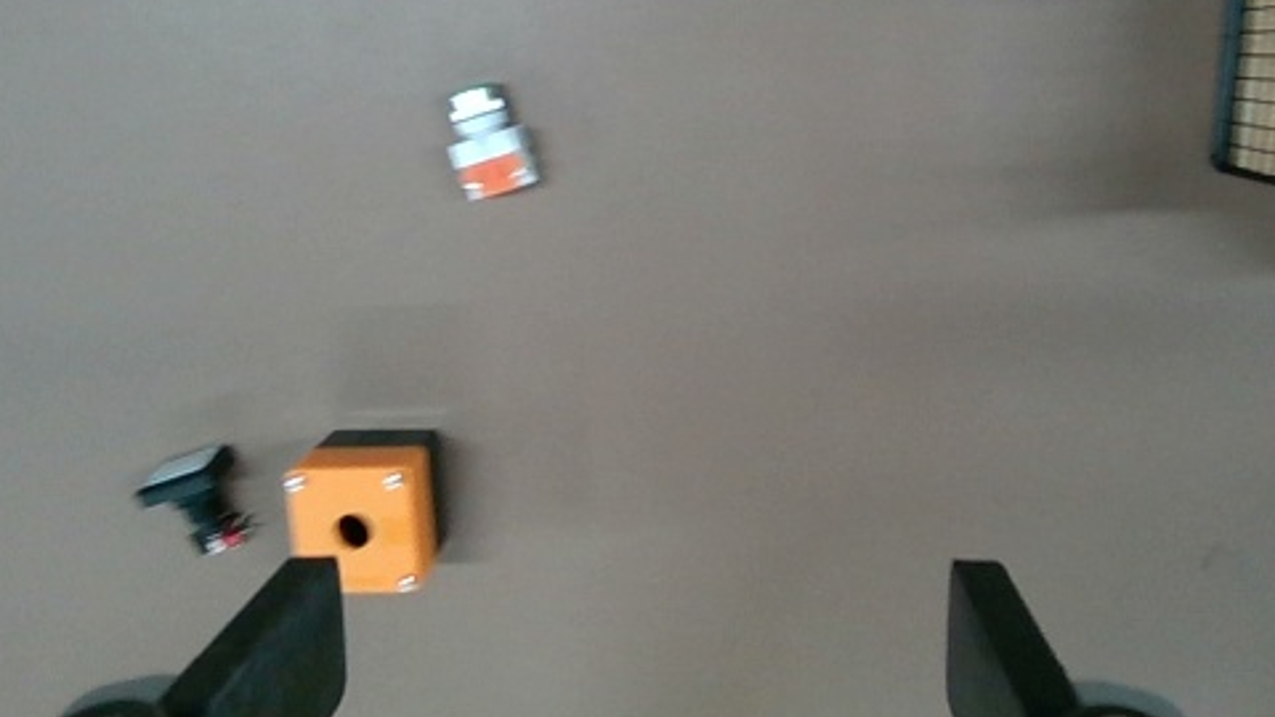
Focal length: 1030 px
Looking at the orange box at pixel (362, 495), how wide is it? 0.084 metres
